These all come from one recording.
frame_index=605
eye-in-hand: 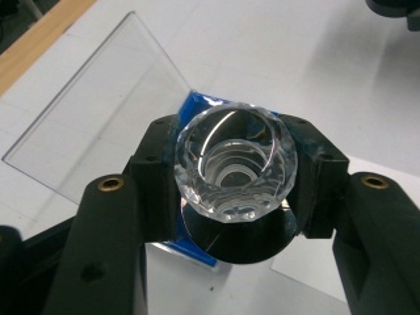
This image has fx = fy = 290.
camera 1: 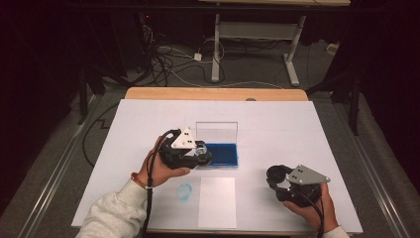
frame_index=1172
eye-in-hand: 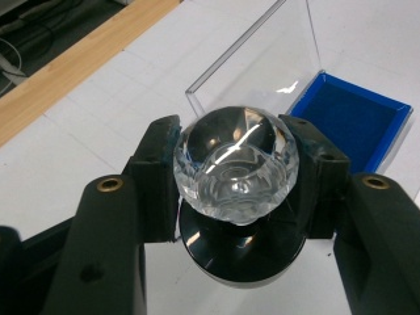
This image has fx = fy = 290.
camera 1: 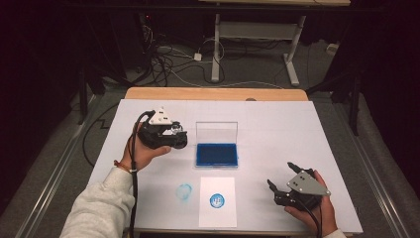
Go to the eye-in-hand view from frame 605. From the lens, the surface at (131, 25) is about 213 mm away.
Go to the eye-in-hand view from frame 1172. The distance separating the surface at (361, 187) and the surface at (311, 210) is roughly 17 mm.
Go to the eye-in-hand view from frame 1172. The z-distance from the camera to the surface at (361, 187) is 75 mm.
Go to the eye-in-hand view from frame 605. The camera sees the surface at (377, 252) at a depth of 61 mm.
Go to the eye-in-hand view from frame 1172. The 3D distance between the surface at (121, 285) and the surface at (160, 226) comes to 38 mm.
